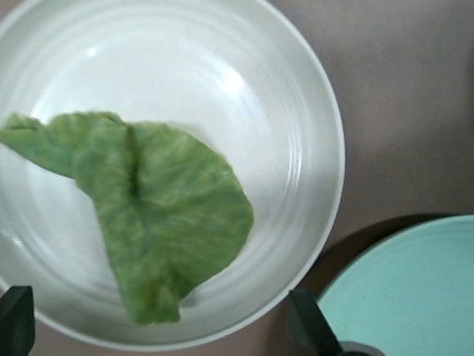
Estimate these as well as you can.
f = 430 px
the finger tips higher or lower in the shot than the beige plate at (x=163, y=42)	Lower
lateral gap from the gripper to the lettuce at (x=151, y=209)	0.9 centimeters to the left
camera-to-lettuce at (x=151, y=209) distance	22.8 centimeters
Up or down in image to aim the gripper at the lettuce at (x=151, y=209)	Up
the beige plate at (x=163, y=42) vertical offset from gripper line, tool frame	11.2 centimeters up
